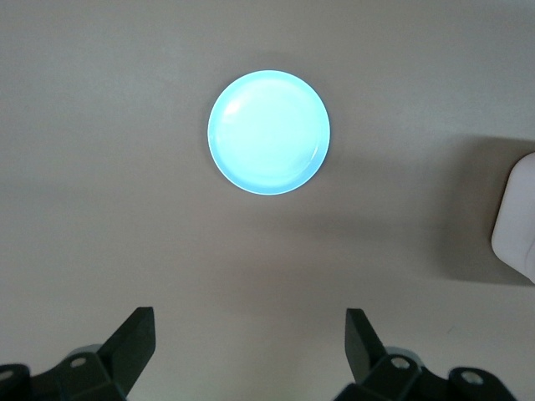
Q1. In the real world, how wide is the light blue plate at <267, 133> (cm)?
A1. around 18.6cm

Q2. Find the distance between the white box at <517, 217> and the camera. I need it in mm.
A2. around 498mm

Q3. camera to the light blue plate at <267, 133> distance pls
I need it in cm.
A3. around 50.2cm

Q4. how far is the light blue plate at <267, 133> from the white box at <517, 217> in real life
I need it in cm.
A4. around 40.9cm

